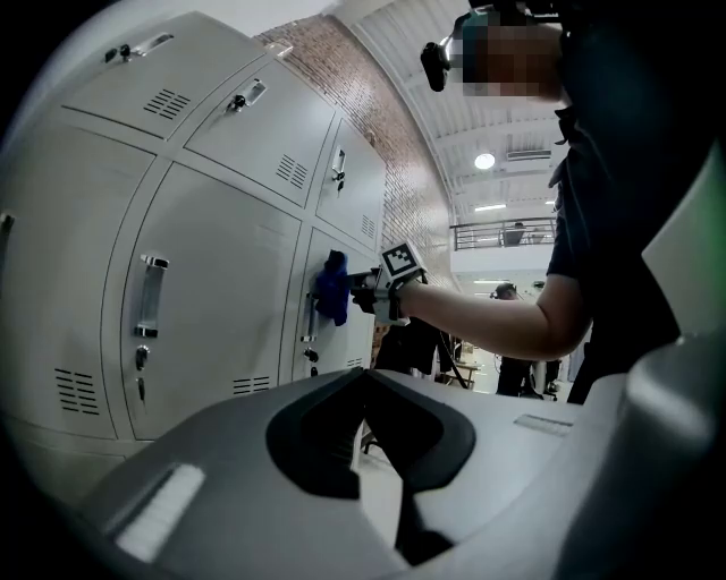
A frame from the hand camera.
Q1. Which has the larger depth value, the spot at x=422, y=150 or the spot at x=338, y=284? Answer in JSON.
A1. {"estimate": "spot at x=422, y=150"}

Q2. Let me know the depth of the key at x=312, y=356. I need it in cm. Answer in JSON.
A2. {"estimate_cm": 34}

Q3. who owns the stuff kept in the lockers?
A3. i can't tell from the photo who owns anything inside them.

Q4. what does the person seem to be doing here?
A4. they seem to be wiping down a locker door with a cloth.

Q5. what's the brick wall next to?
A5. it's next to the row of metal lockers.

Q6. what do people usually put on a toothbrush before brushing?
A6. toothpaste

